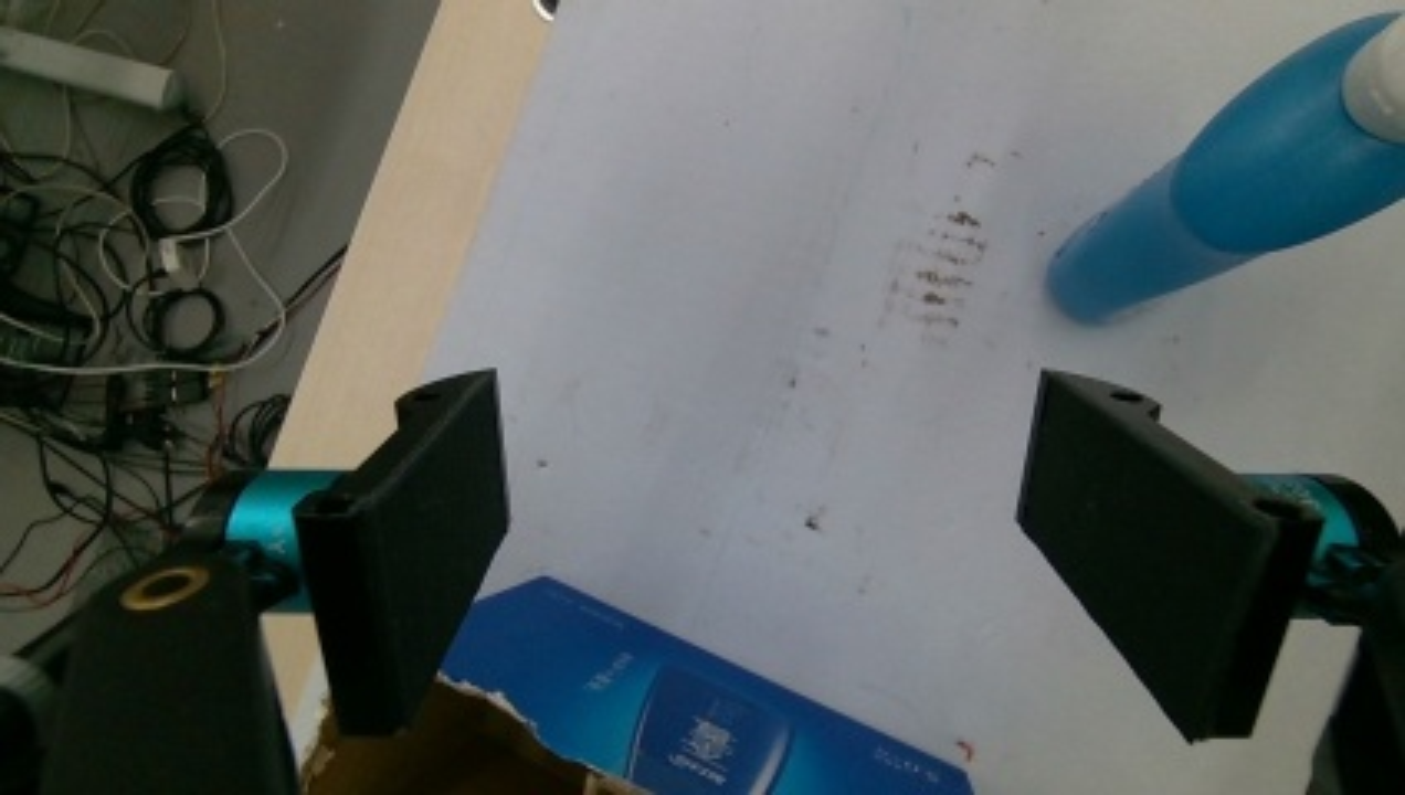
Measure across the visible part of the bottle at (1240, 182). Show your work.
Real span ≈ 4.5 cm
Edges: (1210, 122), (1274, 250)
Apparent span = √((1274 − 1210)² + (250 − 122)²) = 143 px
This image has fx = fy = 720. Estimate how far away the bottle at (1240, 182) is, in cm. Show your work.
Depth = focal length × real span ÷ apparent span = 720 × 4.5 ÷ 143 = 22.7 cm
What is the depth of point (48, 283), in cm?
128.7
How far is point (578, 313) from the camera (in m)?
0.417
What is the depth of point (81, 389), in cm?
125.5
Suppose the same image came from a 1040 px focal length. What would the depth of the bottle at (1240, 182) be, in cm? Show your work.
Depth = focal length × real span ÷ apparent span = 1040 × 4.5 ÷ 143 = 32.7 cm
